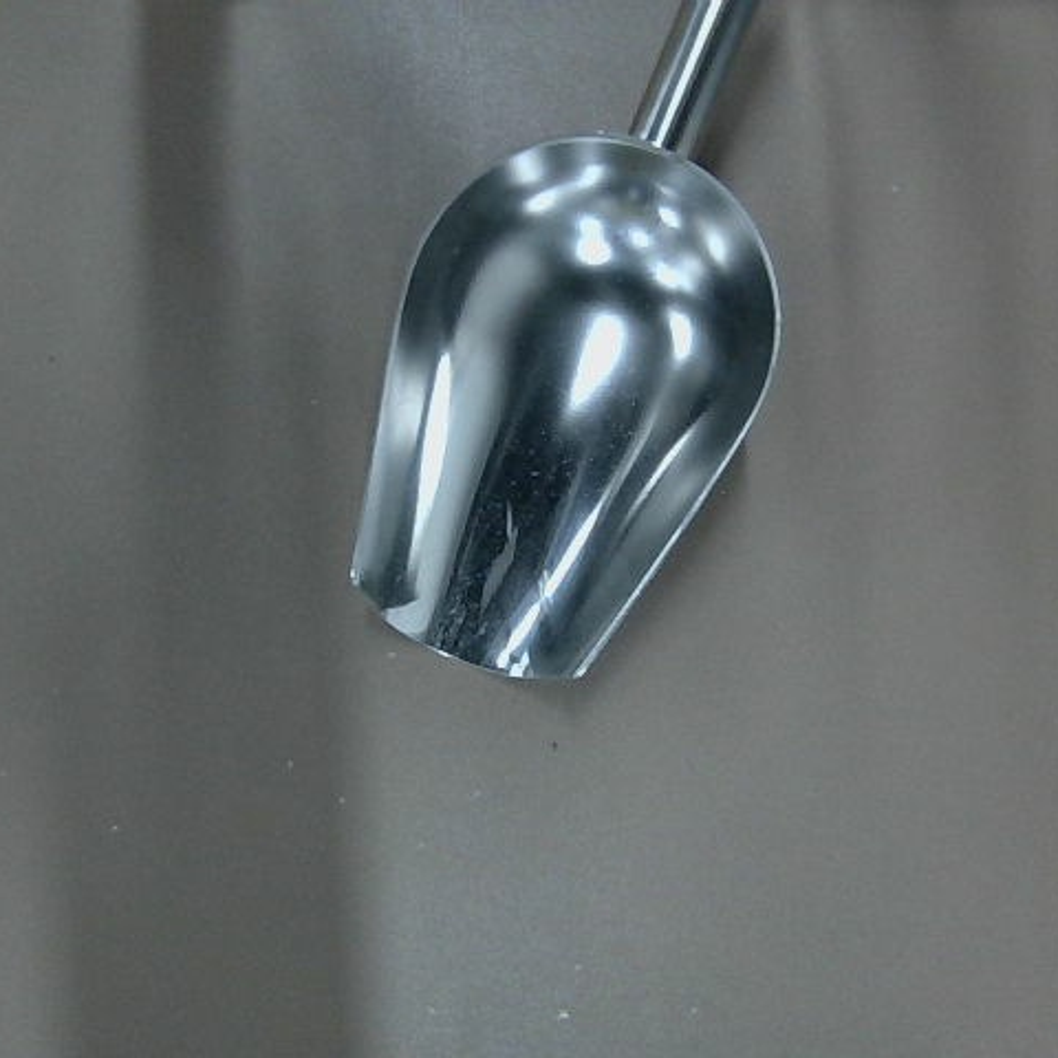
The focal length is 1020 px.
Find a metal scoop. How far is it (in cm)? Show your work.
Position in the image: (560, 417)
Edges: (411, 276), (767, 377)
Span in the image = √((767 − 411)² + (377 − 276)²) = 370 px
Real span ≈ 9.7 cm
Depth = focal length × real span / span in the image = 1020 × 9.7 / 370 = 26.7 cm
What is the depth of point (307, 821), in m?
0.30
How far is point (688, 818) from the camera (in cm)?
30.2
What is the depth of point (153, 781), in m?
0.30
